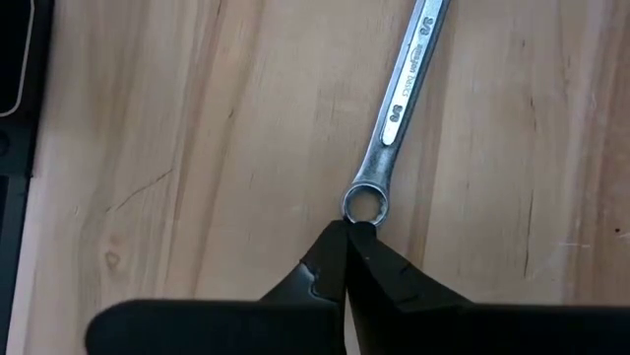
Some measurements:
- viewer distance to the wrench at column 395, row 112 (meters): 0.099
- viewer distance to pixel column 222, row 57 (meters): 0.104
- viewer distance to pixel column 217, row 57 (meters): 0.105
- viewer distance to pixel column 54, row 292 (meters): 0.109
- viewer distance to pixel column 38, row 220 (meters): 0.109
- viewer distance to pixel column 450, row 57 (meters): 0.101
